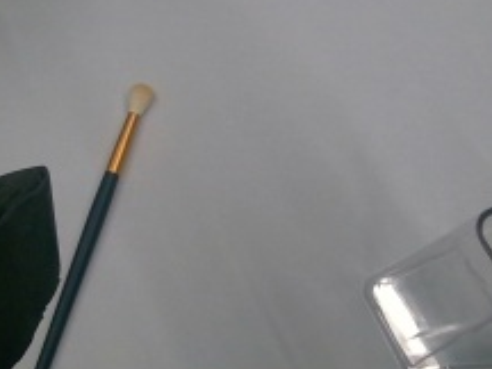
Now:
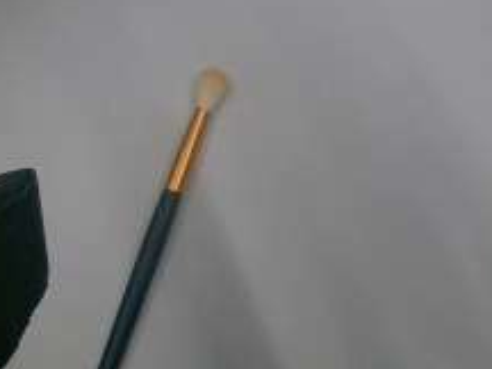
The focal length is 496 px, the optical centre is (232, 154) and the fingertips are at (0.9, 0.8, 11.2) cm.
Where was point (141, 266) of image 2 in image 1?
[88, 229]
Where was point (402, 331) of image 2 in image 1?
[288, 265]
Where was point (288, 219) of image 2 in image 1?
[201, 190]
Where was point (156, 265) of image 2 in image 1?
[100, 228]
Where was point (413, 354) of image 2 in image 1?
[296, 281]
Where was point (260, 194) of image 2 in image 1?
[180, 173]
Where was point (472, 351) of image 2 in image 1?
[340, 276]
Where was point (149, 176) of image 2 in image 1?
[92, 164]
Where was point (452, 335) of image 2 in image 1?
[324, 266]
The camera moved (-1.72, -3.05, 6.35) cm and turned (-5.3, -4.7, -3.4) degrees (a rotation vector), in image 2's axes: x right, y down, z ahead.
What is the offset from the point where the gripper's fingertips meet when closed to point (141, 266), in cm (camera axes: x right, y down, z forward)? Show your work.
Same point in image 1: (88, 229)
Lens distortion: small
Without the rotation = (88, 229) rotated by (5.3, 4.7, 3.4) degrees = (130, 174)
Disparity in y = 174 - 266 = -92 px
Pixels from centre = 174 - 154 = 20 px
Depth = (focal length · move down - pixels from centre · move ahead) / disparity = (496 · (-3.05) - 20 · 6.35) / (-92) = (-1512.8 - 127) / (-92) = -1639.8 / (-92) = 17.8 cm
Right of the camera = (x - centre x) · depth / focal length = (141 - 232) · 17.8 / 496 = -3.3 cm
Down from the camera = (y - centre y) · depth / focal length = (266 - 154) · 17.8 / 496 = 4.0 cm
From the fingertips = (right, down, depth) - fingertips = (-3.3, 4.0, 17.8) - (0.9, 0.8, 11.2) = (-4.2, 3.2, 6.6) cm
Between the fingers? no
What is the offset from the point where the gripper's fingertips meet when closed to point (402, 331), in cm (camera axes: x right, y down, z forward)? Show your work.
Same point in image 1: (288, 265)
Lens distortion: small
Without the rotation = (288, 265) rotated by (5.3, 4.7, 3.4) degrees = (323, 223)
Disparity in y = 223 - 331 = -108 px
Pixels from centre = 223 - 154 = 69 px
Depth = (focal length · move down - pixels from centre · move ahead) / disparity = (496 · (-3.05) - 69 · 6.35) / (-108) = (-1512.8 - 438.15) / (-108) = -1950.95 / (-108) = 18.1 cm
Right of the camera = (x - centre x) · depth / focal length = (402 - 232) · 18.1 / 496 = 6.2 cm
Down from the camera = (y - centre y) · depth / focal length = (331 - 154) · 18.1 / 496 = 6.5 cm
From the fingertips = (right, down, depth) - fingertips = (6.2, 6.5, 18.1) - (0.9, 0.8, 11.2) = (5.3, 5.7, 6.9) cm
Between the fingers? no
